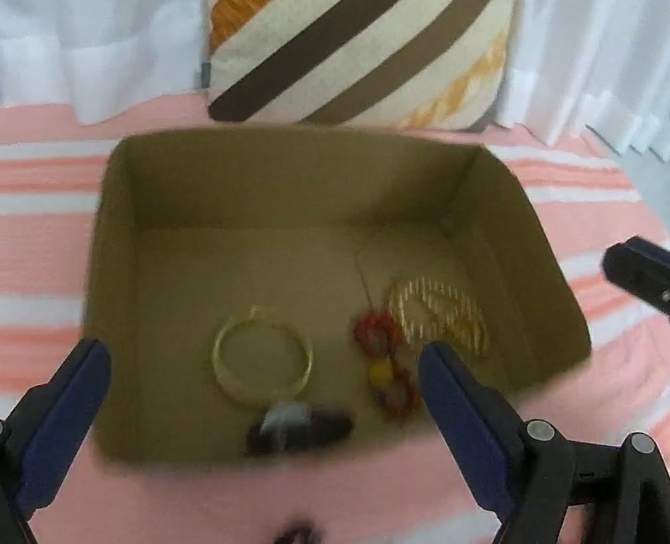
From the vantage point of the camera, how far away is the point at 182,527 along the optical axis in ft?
0.622

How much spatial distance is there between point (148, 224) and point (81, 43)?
0.698ft

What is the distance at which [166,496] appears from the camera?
19.7cm

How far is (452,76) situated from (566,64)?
230mm

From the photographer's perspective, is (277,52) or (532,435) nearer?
(532,435)

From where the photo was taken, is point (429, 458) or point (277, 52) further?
point (277, 52)

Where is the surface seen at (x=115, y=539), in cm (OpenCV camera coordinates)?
(-11.4, 15.7, 17.2)

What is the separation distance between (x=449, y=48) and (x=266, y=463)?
1.445ft

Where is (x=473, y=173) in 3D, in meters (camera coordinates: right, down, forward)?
(0.124, -0.082, 0.337)

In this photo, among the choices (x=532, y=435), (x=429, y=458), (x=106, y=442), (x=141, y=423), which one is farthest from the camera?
(x=429, y=458)

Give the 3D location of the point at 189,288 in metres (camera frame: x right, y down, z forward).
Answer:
(-0.103, 0.013, 0.279)

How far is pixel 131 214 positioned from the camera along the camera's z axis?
0.265 meters

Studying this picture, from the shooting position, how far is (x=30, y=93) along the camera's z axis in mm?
353

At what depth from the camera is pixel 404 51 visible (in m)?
0.389

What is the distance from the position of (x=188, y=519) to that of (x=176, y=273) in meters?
0.173

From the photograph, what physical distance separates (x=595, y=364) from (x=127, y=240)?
424mm

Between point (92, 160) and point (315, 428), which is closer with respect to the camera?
point (315, 428)

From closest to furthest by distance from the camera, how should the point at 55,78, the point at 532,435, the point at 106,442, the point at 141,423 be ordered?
the point at 532,435 → the point at 106,442 → the point at 141,423 → the point at 55,78

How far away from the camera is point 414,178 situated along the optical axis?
330mm

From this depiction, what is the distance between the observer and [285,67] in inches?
14.73

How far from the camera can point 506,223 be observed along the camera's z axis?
31.1 centimetres

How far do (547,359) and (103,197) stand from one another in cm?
31.4

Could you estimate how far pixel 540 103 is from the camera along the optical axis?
549 mm
